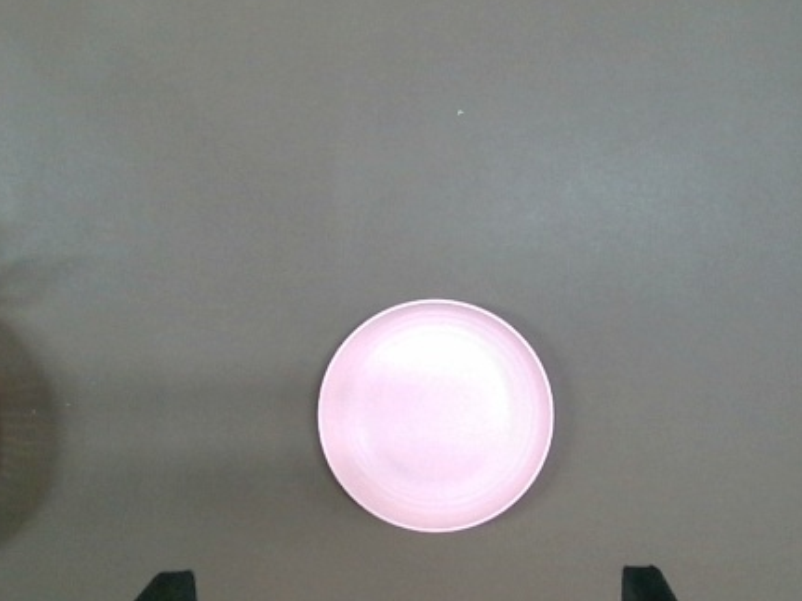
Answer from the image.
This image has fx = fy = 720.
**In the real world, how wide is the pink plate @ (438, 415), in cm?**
Best guess: 19.8 centimetres.

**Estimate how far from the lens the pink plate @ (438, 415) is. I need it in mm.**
Somewhere near 617 millimetres.

